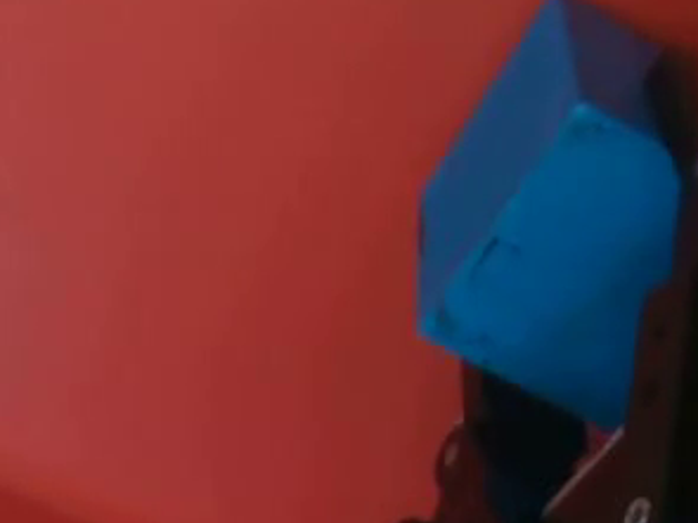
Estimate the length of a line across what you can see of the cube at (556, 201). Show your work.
Real size ≈ 6.8 cm
Opposite edges: (498, 377), (617, 20)
Apparent size = √((617 − 498)² + (377 − 20)²) = 376 px
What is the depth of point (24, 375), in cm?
32.1
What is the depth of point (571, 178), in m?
0.224
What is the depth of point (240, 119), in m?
0.280
